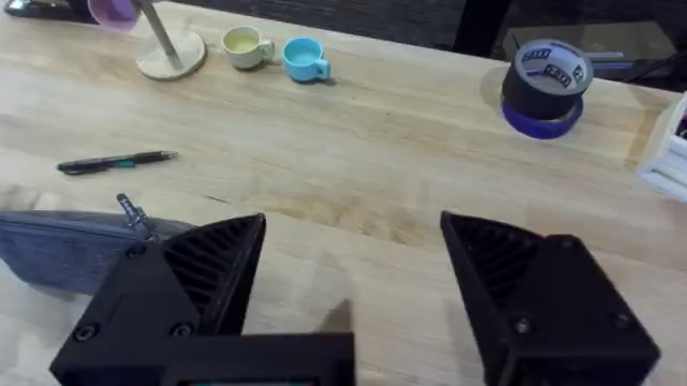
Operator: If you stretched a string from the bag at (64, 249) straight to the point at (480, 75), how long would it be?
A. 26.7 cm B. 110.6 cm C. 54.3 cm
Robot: C
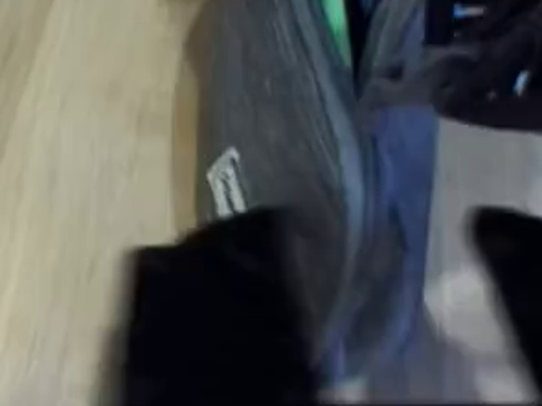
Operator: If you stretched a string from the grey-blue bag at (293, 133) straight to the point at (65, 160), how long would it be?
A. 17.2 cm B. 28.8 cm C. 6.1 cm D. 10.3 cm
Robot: D
